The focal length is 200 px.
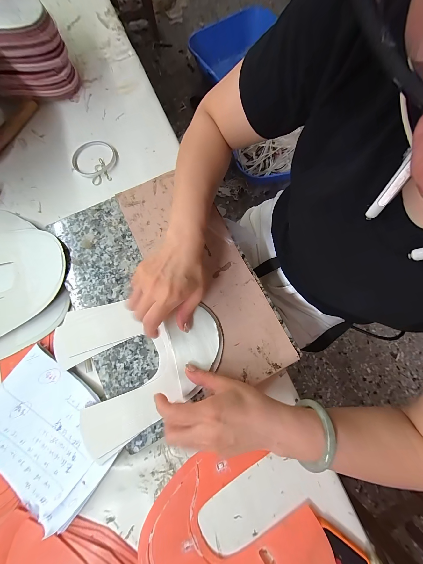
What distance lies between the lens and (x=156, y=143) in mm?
406

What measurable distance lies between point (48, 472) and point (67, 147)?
21.88 inches

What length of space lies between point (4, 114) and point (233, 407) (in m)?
0.722

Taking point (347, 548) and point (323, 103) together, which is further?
point (347, 548)

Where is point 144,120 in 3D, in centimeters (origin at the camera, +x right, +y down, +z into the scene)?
(-14.0, -33.8, 41.9)

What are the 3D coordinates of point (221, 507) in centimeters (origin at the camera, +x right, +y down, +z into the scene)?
(1.3, 31.2, 27.7)

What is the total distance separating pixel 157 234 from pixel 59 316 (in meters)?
0.206

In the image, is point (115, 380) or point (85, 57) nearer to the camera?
point (115, 380)

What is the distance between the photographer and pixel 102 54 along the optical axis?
0.459 m

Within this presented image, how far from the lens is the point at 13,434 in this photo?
28.4 centimetres

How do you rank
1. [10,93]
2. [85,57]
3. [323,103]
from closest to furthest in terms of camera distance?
[323,103]
[10,93]
[85,57]

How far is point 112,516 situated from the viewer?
275 millimetres

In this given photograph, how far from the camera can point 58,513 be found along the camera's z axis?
263 millimetres

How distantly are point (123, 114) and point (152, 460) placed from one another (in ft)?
2.068

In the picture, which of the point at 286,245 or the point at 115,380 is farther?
the point at 286,245

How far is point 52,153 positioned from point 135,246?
286mm

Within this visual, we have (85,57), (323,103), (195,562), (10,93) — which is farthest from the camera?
(85,57)

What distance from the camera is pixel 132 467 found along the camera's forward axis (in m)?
0.281

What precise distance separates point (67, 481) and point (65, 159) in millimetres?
543

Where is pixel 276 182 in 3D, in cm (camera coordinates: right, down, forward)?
(37.9, -57.7, 116.3)

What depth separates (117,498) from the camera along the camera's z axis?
27.9cm

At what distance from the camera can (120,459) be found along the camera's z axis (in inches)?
11.05

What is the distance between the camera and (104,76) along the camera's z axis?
443 millimetres
